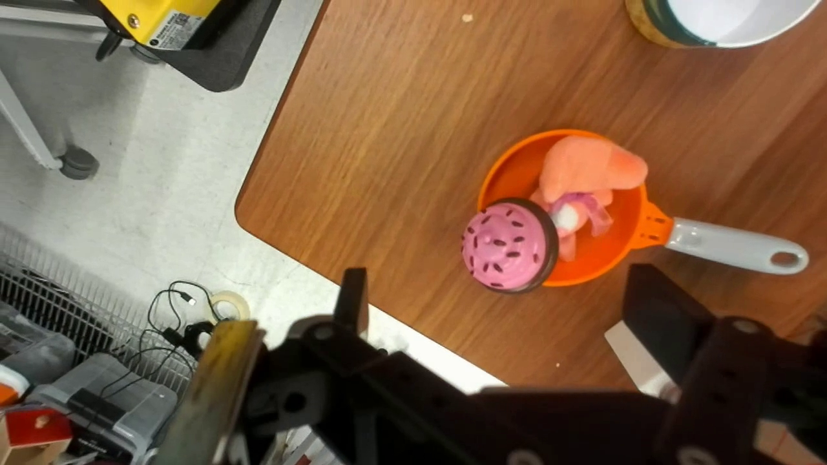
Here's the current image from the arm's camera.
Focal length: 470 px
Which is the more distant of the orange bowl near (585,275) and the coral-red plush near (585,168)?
the orange bowl
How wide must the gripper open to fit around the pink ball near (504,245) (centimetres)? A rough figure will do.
5 cm
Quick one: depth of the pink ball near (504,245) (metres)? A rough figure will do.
0.22 m
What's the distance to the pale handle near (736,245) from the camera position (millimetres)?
239 mm
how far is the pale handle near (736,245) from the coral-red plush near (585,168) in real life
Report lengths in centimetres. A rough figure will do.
9 cm
